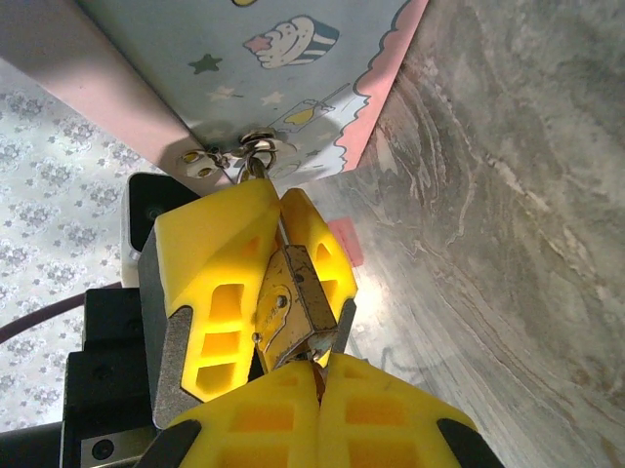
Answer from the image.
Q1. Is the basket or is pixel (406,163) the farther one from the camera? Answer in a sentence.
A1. No basket in view, so I can't say.

